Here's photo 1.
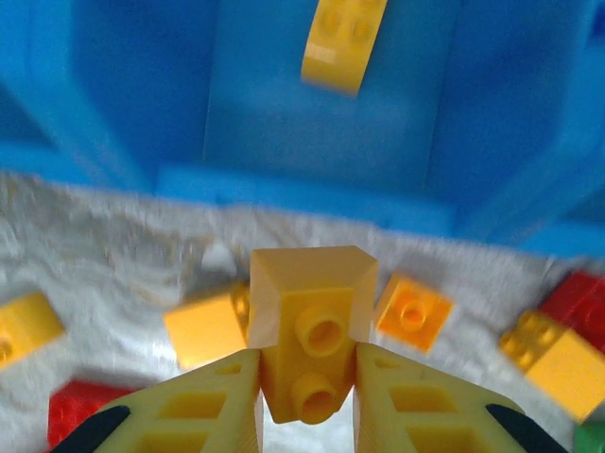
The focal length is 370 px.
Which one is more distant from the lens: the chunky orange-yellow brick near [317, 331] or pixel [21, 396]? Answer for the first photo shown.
pixel [21, 396]
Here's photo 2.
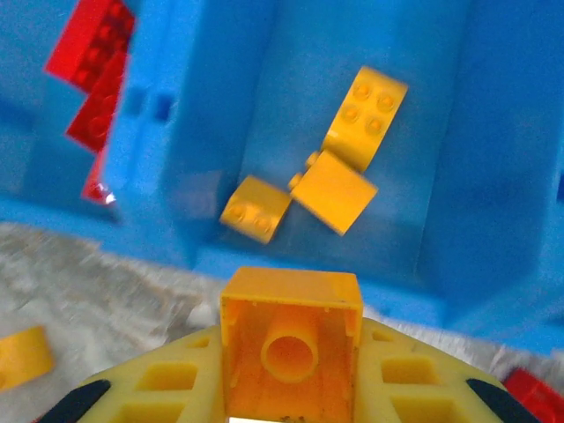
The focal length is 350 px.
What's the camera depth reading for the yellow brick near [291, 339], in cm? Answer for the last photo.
7.8cm
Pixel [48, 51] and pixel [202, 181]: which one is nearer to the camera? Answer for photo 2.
pixel [202, 181]
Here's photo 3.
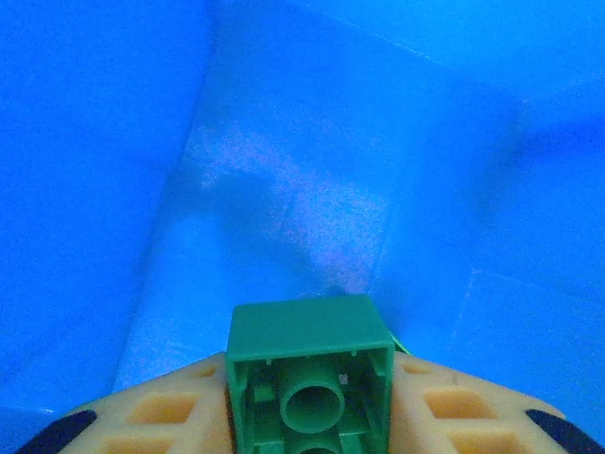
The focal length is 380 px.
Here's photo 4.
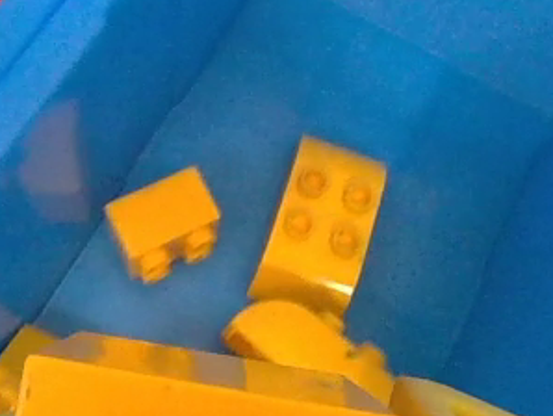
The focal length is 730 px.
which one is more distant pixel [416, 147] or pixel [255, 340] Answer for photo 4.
pixel [416, 147]
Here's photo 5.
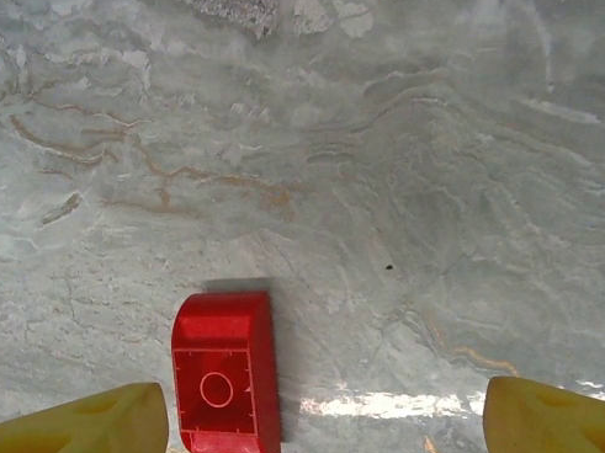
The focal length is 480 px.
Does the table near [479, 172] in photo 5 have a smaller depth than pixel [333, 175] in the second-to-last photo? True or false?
true
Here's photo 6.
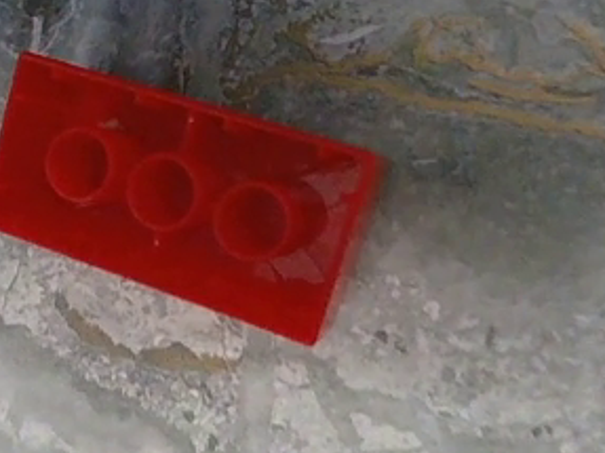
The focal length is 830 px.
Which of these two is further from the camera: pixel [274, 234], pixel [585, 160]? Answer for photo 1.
pixel [274, 234]
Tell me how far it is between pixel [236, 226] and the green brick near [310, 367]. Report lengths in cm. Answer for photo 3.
7.7cm
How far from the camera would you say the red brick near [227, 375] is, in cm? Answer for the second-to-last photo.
17.2cm
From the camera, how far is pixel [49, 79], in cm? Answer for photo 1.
10.0cm
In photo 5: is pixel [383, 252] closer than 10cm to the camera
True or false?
false
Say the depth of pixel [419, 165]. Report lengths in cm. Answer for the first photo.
20.3cm
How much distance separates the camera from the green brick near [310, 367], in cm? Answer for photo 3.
7.6cm
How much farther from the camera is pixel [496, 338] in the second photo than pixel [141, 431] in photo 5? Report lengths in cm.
7.7cm
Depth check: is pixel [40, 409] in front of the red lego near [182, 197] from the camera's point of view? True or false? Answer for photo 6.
false
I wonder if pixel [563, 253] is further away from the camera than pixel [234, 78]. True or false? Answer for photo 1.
false
